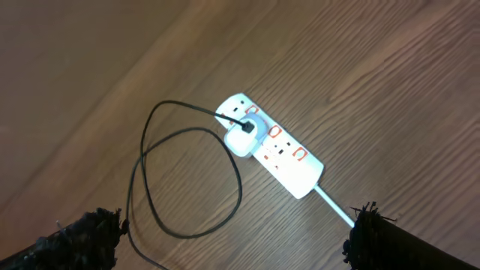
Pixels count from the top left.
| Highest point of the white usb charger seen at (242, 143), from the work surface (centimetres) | 6 |
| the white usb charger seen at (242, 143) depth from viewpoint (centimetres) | 37 |
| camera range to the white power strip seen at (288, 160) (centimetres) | 37 |
